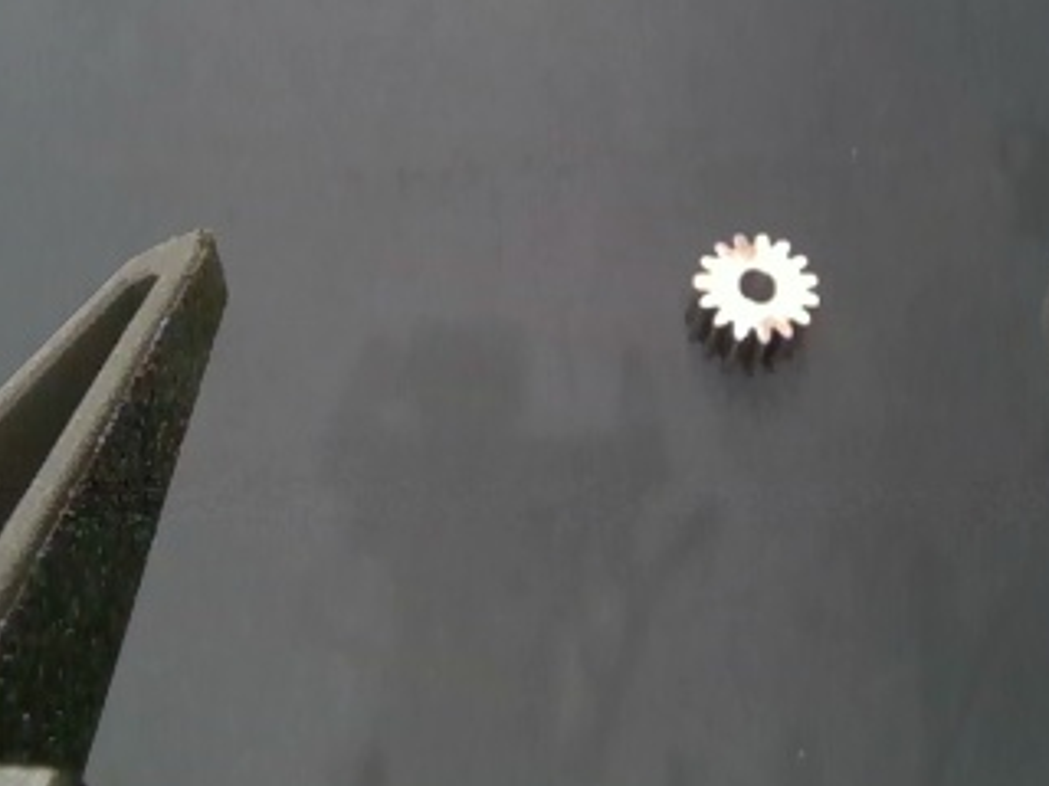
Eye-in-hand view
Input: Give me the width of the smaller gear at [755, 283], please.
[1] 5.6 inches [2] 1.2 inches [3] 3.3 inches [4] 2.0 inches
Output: [4] 2.0 inches
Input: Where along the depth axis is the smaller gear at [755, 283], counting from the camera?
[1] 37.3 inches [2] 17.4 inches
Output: [2] 17.4 inches
